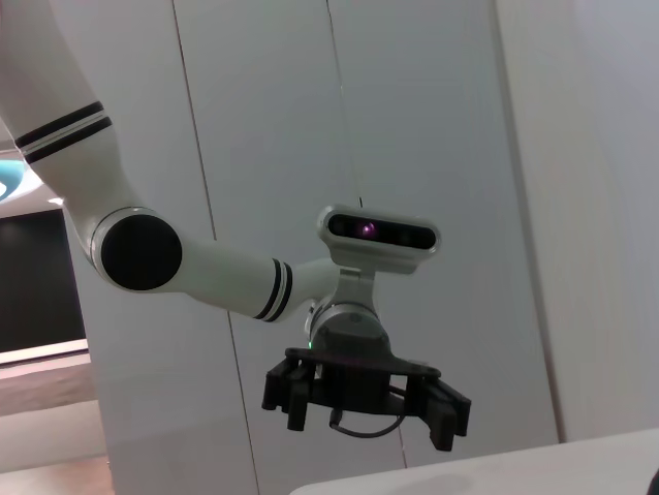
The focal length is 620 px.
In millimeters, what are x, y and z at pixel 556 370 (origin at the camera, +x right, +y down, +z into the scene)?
(526, 285, 1453)

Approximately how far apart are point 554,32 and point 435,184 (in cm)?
43.7

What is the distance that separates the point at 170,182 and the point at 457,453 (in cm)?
96.5

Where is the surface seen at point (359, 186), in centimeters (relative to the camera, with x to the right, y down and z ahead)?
(7.4, -14.8, 151.2)

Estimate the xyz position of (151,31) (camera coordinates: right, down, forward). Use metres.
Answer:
(-0.429, -0.521, 1.528)

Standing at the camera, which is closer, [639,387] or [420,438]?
[639,387]

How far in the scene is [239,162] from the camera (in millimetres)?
1536

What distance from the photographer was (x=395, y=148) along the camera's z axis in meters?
1.50

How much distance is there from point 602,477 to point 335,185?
0.98 meters

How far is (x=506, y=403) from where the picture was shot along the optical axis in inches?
59.25

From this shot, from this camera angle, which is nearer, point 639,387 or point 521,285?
point 639,387

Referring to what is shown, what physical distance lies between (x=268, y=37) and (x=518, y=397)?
1048 millimetres

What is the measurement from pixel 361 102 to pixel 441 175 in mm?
259

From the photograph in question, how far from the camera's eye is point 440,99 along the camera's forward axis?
147.7cm

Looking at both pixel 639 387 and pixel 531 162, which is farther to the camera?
pixel 531 162

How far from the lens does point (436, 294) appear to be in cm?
150.9

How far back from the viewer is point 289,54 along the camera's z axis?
1.50m

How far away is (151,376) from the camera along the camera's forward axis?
158.6 centimetres

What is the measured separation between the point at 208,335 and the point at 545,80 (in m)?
0.97

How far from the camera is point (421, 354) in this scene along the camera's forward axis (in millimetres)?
1526

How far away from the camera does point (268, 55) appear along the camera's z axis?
1509 millimetres
